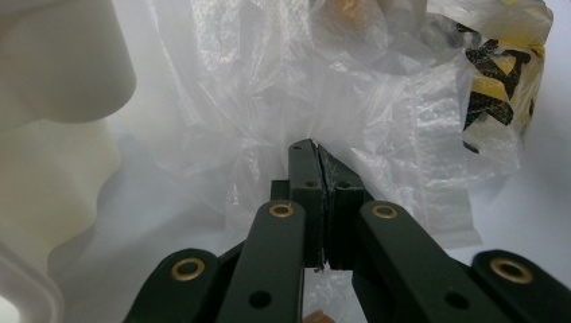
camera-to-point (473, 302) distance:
5 centimeters
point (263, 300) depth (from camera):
5 centimeters
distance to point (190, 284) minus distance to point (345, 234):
-3 centimeters
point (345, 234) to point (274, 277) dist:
3 centimeters
